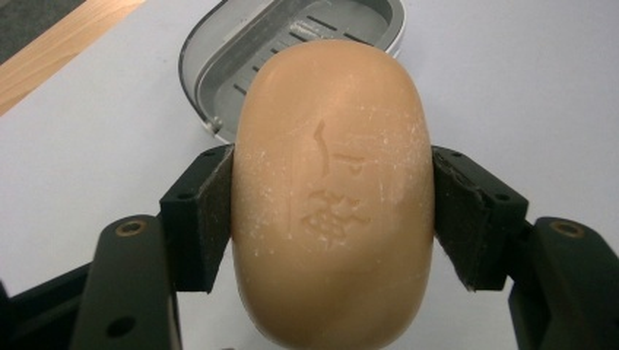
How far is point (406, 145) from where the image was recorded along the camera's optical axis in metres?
0.08

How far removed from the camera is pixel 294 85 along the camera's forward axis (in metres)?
0.08

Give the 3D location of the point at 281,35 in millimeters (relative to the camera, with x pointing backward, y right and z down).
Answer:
(-201, -18, -89)

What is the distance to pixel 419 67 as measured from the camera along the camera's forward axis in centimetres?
22.0

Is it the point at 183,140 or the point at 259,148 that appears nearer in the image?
the point at 259,148

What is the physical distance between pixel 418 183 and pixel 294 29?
158mm

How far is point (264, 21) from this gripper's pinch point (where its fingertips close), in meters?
0.13

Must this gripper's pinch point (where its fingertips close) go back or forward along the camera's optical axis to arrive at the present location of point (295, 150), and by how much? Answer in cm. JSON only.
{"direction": "back", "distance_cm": 3.2}

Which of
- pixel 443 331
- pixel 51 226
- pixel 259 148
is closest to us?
pixel 259 148

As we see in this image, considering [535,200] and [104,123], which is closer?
[535,200]

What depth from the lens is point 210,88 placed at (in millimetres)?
188

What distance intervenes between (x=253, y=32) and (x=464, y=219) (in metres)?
0.17

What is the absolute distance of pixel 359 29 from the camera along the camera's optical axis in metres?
0.19

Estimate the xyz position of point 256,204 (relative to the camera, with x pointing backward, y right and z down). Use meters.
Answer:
(-0.077, -0.013, 0.007)

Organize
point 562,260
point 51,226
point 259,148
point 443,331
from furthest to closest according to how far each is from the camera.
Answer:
point 51,226 → point 443,331 → point 259,148 → point 562,260

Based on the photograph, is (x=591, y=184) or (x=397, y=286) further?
(x=591, y=184)

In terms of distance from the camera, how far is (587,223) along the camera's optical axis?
0.619 ft

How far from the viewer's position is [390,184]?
0.07m

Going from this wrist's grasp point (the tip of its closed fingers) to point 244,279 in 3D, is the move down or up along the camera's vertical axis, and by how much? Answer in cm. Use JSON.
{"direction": "down", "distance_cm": 3.1}

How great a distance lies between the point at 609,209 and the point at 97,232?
317 mm

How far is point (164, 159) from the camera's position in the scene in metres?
0.21

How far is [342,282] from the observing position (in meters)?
0.07

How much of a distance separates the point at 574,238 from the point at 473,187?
21 mm

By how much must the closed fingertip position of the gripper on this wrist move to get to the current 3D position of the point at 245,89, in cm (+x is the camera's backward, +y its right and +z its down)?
(-8.7, -4.4, -4.8)

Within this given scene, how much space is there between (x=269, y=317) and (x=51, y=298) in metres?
0.04

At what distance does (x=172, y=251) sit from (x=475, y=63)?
0.23m

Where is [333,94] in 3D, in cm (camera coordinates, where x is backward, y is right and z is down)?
(-7.8, 0.6, -2.0)
